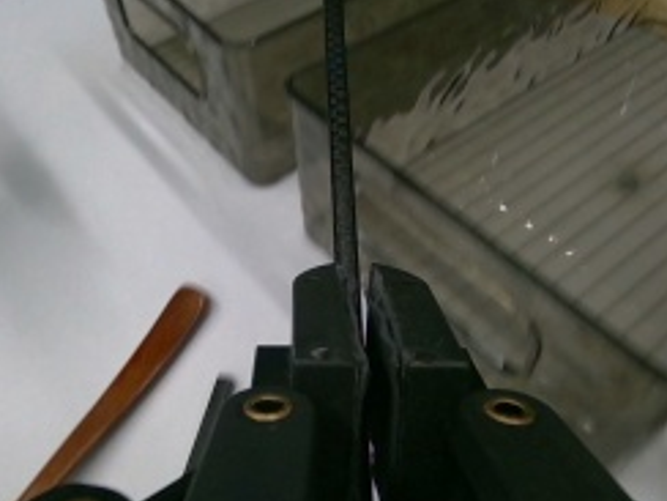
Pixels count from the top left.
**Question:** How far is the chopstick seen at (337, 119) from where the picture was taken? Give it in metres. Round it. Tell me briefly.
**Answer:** That's 0.13m.

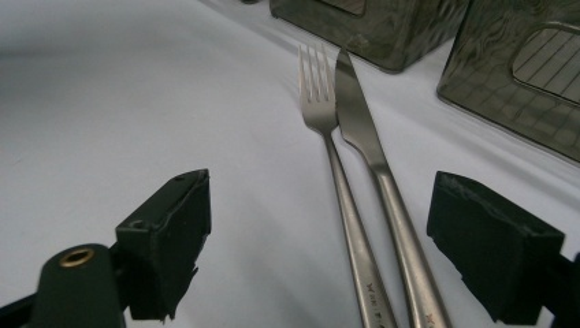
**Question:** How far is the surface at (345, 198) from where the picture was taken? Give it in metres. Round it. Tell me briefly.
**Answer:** That's 0.15m.

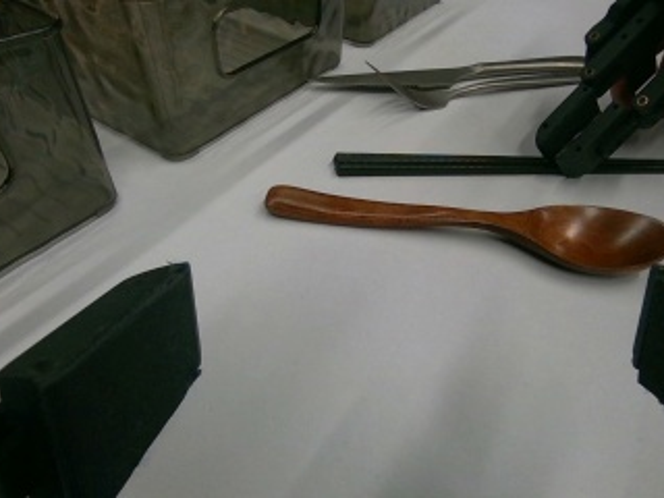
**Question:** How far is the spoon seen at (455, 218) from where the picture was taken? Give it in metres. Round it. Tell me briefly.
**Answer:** That's 0.20m.

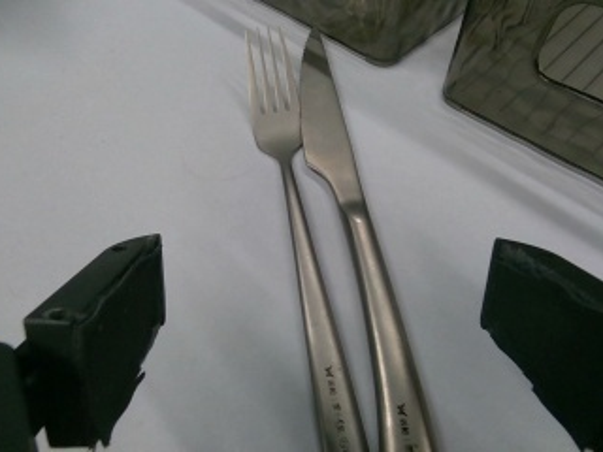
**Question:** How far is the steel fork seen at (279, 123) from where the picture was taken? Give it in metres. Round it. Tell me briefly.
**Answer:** That's 0.19m.

